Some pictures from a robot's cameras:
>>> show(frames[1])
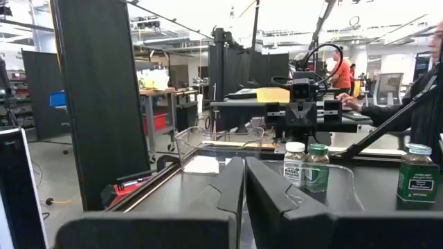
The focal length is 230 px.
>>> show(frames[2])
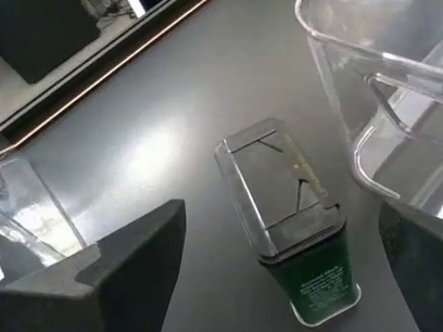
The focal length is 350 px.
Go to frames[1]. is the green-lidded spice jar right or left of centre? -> right
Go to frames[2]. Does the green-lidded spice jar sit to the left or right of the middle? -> right
